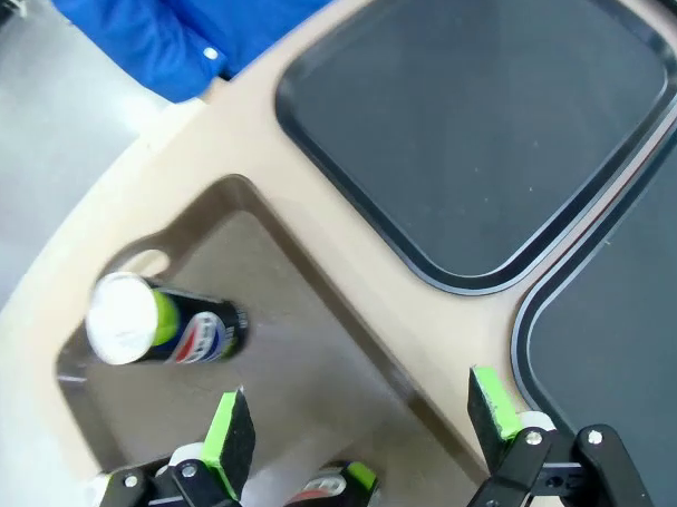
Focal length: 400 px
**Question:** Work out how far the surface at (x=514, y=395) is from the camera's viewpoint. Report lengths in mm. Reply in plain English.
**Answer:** In this image, the depth of the surface at (x=514, y=395) is roughly 254 millimetres.

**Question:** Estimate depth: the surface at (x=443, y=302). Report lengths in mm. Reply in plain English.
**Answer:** In this image, the depth of the surface at (x=443, y=302) is roughly 279 millimetres.

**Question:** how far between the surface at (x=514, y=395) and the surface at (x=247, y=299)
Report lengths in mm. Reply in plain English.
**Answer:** Measured in 3D, the distance from the surface at (x=514, y=395) to the surface at (x=247, y=299) is 214 millimetres.

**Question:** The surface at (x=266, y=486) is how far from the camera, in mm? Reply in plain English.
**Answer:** The surface at (x=266, y=486) has a depth from the camera of 278 millimetres.

